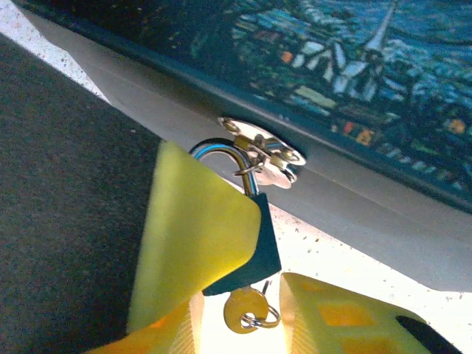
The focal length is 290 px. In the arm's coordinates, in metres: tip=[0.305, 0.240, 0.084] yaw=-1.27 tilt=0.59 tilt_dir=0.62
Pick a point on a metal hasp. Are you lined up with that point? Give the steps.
Metal hasp: at (262, 153)
Where the gripper would land: (241, 287)
Offset right in the image ≈ 0.010 m
Offset up in the image ≈ 0.040 m
Image right, in the arm's axes = (cos(yaw), sin(yaw)) = (cos(-1.27), sin(-1.27)) = (0.296, -0.955)
Image up, in the arm's axes = (-sin(yaw), cos(yaw)) = (0.955, 0.296)
Move = offset right · image right + offset up · image up = 0.010 · (0.296, -0.955) + 0.040 · (0.955, 0.296) = (0.041, 0.002) m
Target = tip + move = (0.305, 0.240) + (0.041, 0.002) = (0.346, 0.242) m
Length of the move = √(0.041² + 0.002²) = 0.041 m
Lined up (within 0.02 m)? 0.041 ≥ 0.02, so no
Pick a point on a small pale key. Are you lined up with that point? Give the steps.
Small pale key: at (245, 310)
Where the gripper would land: (241, 287)
Offset right in the image ≈ 0.003 m
Offset up in the image ≈ -0.005 m
Image right, in the arm's axes = (cos(yaw), sin(yaw)) = (cos(-1.27), sin(-1.27)) = (0.296, -0.955)
Image up, in the arm's axes = (-sin(yaw), cos(yaw)) = (0.955, 0.296)
Move = offset right · image right + offset up · image up = 0.003 · (0.296, -0.955) + (-0.005) · (0.955, 0.296) = (-0.004, -0.004) m
Target = tip + move = (0.305, 0.240) + (-0.004, -0.004) = (0.301, 0.236) m
Length of the move = √((-0.004)² + (-0.004)²) = 0.006 m
Lined up (within 0.02 m)? 0.006 < 0.02, so yes
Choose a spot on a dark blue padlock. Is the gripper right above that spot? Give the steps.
Dark blue padlock: at (259, 251)
Where the gripper would land: (241, 287)
Offset right in the image ≈ 0.008 m
Offset up in the image ≈ 0.013 m
Image right, in the arm's axes = (cos(yaw), sin(yaw)) = (cos(-1.27), sin(-1.27)) = (0.296, -0.955)
Image up, in the arm's axes = (-sin(yaw), cos(yaw)) = (0.955, 0.296)
Move = offset right · image right + offset up · image up = 0.008 · (0.296, -0.955) + 0.013 · (0.955, 0.296) = (0.015, -0.004) m
Target = tip + move = (0.305, 0.240) + (0.015, -0.004) = (0.320, 0.236) m
Length of the move = √(0.015² + (-0.004)²) = 0.016 m
Lined up (within 0.02 m)? 0.016 < 0.02, so yes
